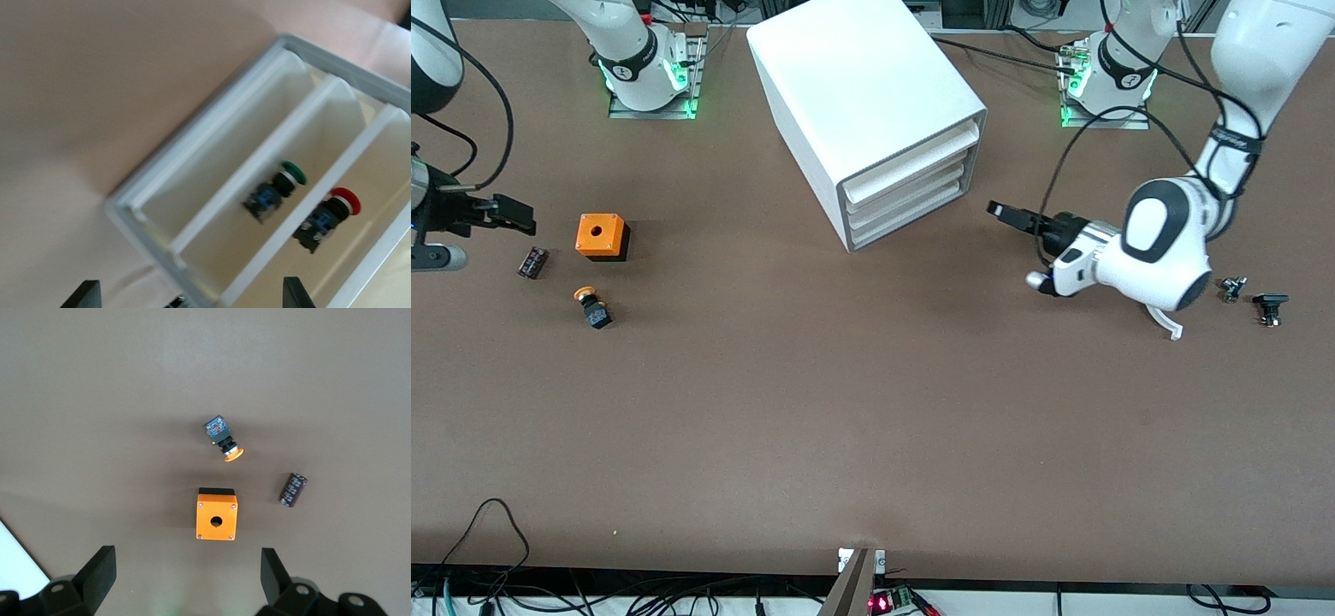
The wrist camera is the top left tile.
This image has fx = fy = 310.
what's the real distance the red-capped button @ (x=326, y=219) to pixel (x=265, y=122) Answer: It's about 133mm.
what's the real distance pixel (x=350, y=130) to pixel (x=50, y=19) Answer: It's about 289mm.
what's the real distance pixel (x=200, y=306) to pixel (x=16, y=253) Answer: It's about 172mm.
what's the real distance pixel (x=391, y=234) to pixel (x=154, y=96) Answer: It's about 224mm.
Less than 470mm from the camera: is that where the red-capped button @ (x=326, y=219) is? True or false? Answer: True
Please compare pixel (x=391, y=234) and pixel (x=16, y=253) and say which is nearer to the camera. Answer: Pixel (x=391, y=234) is in front.
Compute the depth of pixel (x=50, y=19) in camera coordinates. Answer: 186mm, roughly.
